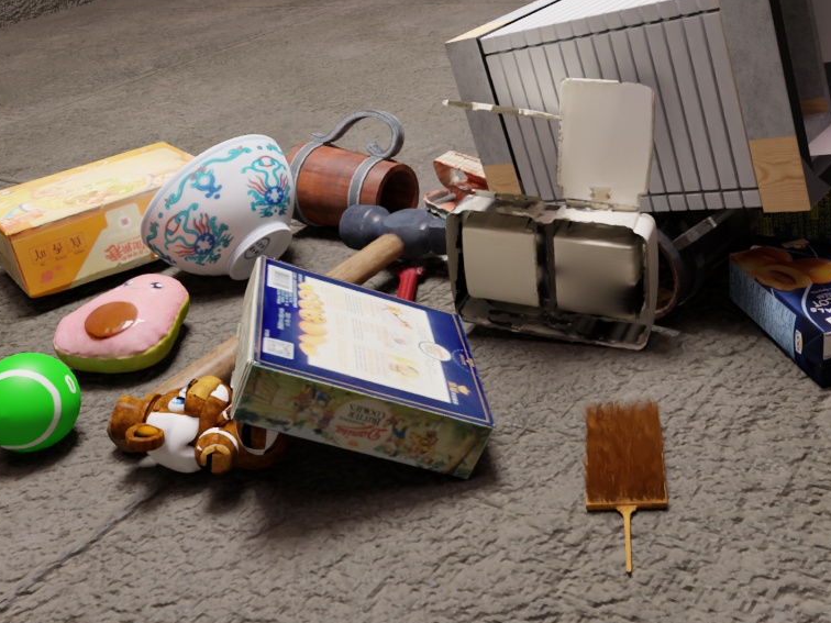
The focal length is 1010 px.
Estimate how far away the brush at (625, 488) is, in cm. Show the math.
Opposite edges: (621, 403), (631, 575)
Actual size across the view ~ 9.4 cm
Size in the image = sqrt((631 - 621)**2 + (575 - 403)**2) = 172 px
Depth = focal length * actual size / size in the image = 1010 * 9.4 / 172 = 55.2 cm
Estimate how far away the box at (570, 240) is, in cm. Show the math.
Opposite edges: (565, 78), (565, 340)
Actual size across the view ~ 17.8 cm
Size in the image = 340 - 78 = 262 px
Depth = focal length * actual size / size in the image = 1010 * 17.8 / 262 = 68.6 cm
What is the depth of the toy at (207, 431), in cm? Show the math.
Opposite edges: (109, 435), (284, 436)
Actual size across the view ~ 10.7 cm
Size in the image = sqrt((284 - 109)**2 + (436 - 435)**2) = 175 px
Depth = focal length * actual size / size in the image = 1010 * 10.7 / 175 = 61.8 cm
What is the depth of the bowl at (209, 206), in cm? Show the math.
Opposite edges: (142, 218), (292, 217)
Actual size across the view ~ 13.0 cm
Size in the image = sqrt((292 - 142)**2 + (218 - 217)**2) = 150 px
Depth = focal length * actual size / size in the image = 1010 * 13.0 / 150 = 87.5 cm
